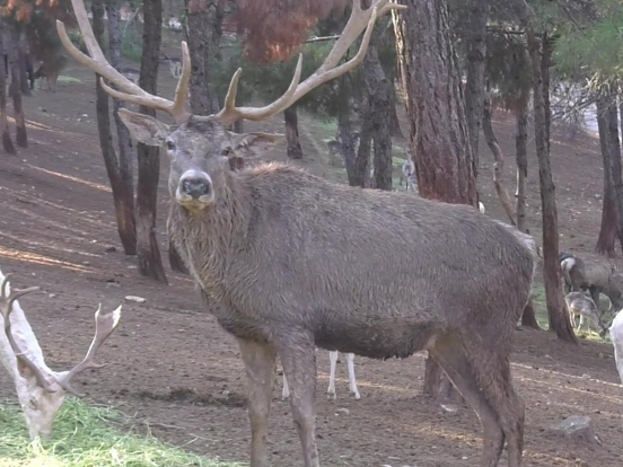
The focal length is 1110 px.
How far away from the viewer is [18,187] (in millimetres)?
21686

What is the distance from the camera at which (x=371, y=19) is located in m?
7.75

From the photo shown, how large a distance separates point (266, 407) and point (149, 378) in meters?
2.39

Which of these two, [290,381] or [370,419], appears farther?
[370,419]

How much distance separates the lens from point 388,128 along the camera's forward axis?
14375 mm

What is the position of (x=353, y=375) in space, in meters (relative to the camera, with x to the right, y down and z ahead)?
(0.37, 1.23, 9.66)

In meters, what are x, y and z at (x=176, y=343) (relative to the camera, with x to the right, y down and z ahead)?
(-1.34, 1.10, 11.06)

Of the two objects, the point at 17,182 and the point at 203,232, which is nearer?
the point at 203,232

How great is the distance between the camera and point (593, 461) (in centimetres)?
875

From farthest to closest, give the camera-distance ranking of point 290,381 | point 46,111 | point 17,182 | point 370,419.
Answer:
point 46,111 > point 17,182 > point 370,419 > point 290,381

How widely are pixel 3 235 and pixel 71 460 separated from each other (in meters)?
11.1

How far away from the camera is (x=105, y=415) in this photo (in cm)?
779

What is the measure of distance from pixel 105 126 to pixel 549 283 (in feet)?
23.5

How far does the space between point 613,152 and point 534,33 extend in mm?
7461

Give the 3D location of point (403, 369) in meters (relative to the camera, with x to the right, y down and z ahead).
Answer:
(0.94, 1.39, 11.39)

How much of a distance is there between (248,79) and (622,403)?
9709 mm

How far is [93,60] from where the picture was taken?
296 inches

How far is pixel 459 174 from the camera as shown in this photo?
933 centimetres

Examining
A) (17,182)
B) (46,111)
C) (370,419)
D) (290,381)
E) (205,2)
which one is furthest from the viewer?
(46,111)

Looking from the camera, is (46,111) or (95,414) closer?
(95,414)

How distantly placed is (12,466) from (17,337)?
4.25ft

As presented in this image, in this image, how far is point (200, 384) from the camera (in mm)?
9339

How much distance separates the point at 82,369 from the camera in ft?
22.8
